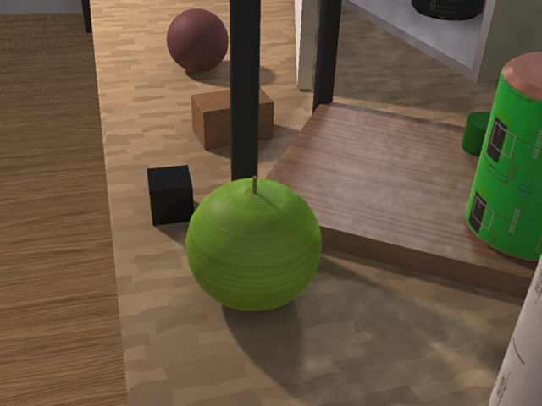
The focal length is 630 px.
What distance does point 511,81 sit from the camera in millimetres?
347

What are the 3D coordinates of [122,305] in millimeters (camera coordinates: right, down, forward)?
(-88, 61, 370)

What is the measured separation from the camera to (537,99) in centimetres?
33.2

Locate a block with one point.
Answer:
[170, 194]

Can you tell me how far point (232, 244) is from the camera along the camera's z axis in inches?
12.84

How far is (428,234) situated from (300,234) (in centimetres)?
11.2

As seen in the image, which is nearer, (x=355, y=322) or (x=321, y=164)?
(x=355, y=322)

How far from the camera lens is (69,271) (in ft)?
4.584

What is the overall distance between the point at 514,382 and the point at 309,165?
0.769ft

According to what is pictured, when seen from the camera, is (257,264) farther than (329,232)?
No

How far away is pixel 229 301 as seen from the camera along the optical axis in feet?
1.122

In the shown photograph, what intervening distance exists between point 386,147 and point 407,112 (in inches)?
4.17

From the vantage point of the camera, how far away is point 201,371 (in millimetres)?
332

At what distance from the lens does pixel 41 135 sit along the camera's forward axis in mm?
1893

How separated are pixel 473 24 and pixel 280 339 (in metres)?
0.558

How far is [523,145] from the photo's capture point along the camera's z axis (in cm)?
34.8

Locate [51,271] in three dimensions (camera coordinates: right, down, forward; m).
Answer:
(-0.489, 0.153, 1.396)

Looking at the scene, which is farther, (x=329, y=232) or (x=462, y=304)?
(x=329, y=232)

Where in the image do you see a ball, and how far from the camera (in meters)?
(197, 40), 0.606 meters
